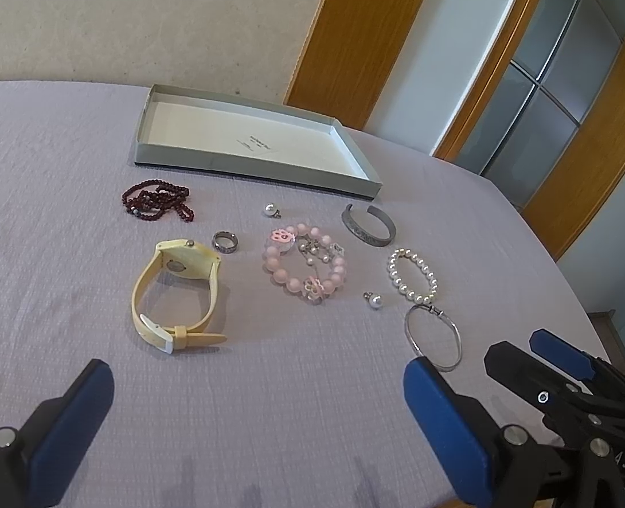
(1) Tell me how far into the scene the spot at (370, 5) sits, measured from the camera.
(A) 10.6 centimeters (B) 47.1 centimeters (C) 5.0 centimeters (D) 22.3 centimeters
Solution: (B)
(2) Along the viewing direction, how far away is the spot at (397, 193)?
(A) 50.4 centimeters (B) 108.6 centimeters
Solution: (A)
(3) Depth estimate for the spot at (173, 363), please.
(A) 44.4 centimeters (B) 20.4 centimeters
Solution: (B)
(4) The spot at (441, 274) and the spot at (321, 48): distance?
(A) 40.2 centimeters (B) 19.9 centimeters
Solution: (A)
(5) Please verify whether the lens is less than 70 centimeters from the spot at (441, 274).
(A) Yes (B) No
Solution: (A)
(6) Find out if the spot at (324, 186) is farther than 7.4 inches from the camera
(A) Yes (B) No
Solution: (A)
